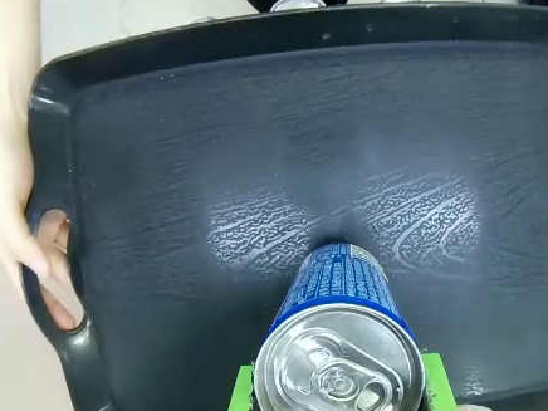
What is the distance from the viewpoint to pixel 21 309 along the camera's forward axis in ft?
1.68

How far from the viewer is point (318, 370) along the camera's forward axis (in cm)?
12.1

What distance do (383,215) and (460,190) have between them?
1.96 inches

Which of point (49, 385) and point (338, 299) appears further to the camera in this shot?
point (49, 385)

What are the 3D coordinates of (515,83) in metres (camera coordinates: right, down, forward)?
(0.148, -0.079, 0.249)

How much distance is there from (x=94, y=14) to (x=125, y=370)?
3.905 ft

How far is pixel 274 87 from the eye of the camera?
26.6 cm

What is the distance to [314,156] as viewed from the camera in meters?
0.27

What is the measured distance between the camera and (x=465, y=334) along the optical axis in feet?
0.86

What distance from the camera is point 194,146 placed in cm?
27.3

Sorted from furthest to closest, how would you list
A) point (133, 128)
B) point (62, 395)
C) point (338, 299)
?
point (62, 395) > point (133, 128) > point (338, 299)

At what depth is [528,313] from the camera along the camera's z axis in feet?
0.85

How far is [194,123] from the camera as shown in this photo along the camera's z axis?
0.893ft

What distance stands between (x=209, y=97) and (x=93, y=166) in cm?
8.8

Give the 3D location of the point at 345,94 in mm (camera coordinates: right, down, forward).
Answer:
(41, -66, 262)

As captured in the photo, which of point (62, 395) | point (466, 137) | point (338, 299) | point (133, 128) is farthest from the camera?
point (62, 395)

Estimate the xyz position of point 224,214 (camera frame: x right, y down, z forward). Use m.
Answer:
(-0.030, 0.005, 0.274)

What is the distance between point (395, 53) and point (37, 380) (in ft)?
1.85

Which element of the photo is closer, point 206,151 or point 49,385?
point 206,151

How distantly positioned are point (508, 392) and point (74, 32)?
4.440 ft

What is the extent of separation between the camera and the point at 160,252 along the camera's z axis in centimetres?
28.1

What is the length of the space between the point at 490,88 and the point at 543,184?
0.226 feet

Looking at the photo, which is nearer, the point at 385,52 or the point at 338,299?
the point at 338,299
